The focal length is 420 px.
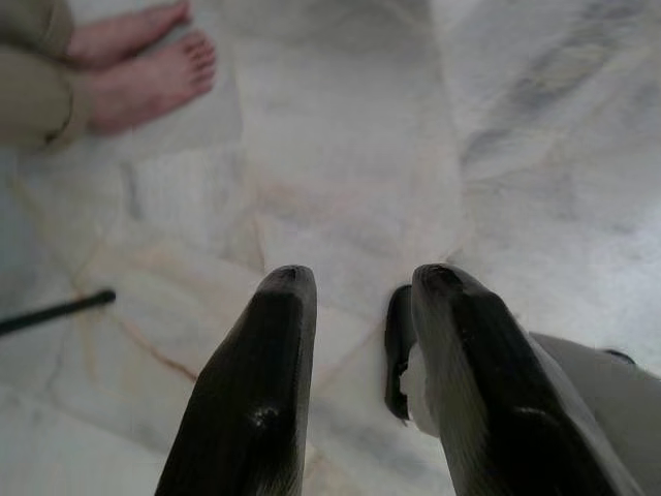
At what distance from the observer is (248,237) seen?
0.679 metres

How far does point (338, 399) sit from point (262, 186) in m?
0.352

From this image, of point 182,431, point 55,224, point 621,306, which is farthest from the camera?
point 55,224

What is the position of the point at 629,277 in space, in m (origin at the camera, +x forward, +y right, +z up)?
(0.643, 0.442, -0.047)

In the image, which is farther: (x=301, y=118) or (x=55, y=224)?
(x=55, y=224)

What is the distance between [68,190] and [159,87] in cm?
28.7

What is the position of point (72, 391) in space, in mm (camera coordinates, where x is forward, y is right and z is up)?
(744, -460, -253)

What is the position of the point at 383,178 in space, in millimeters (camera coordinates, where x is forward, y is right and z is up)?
(663, 74, 106)

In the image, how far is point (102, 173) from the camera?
76.1 cm

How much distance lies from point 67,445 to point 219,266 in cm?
43.2

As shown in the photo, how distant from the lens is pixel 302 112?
26.69 inches

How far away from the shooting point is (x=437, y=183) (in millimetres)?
658

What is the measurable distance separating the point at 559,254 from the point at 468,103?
0.269 metres

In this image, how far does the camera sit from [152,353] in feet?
2.310

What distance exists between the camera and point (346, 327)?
658 mm

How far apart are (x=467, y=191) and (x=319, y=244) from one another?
0.241 meters

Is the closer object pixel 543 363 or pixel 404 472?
pixel 543 363

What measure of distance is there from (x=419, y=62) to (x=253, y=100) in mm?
270

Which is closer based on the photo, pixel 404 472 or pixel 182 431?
pixel 182 431

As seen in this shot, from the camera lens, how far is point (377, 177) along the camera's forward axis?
26.14 inches

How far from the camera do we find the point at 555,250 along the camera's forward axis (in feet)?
2.122

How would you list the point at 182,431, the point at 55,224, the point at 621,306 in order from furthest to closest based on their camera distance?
1. the point at 55,224
2. the point at 621,306
3. the point at 182,431

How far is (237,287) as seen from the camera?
67.9 cm
